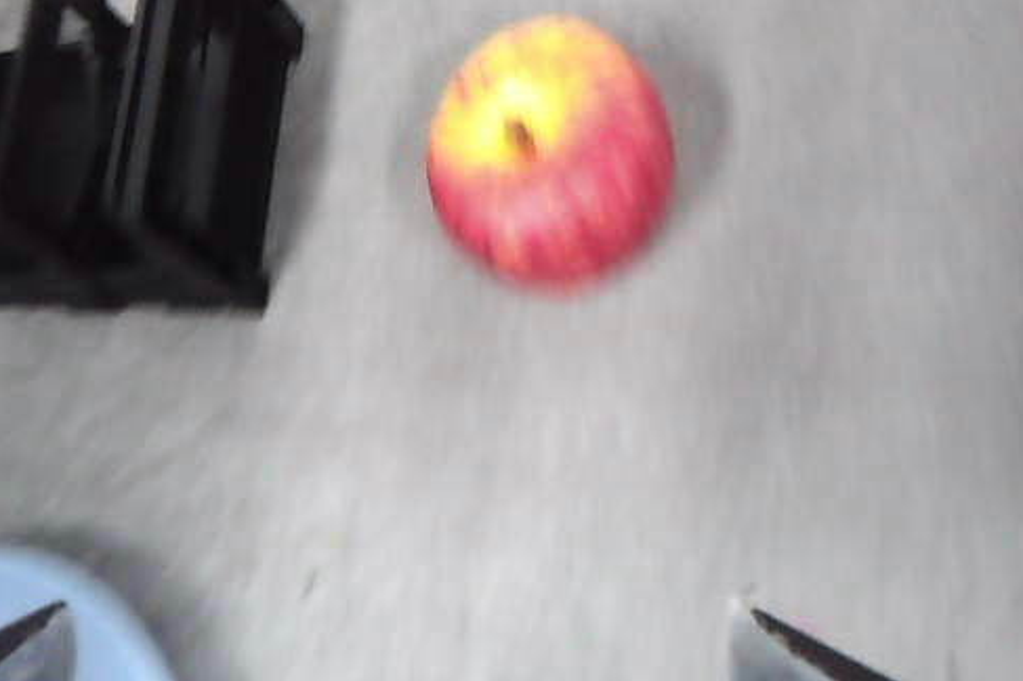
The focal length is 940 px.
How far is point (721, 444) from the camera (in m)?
0.298
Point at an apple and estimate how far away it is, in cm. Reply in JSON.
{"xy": [549, 164], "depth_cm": 26.8}
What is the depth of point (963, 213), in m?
0.287
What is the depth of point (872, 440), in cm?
28.4
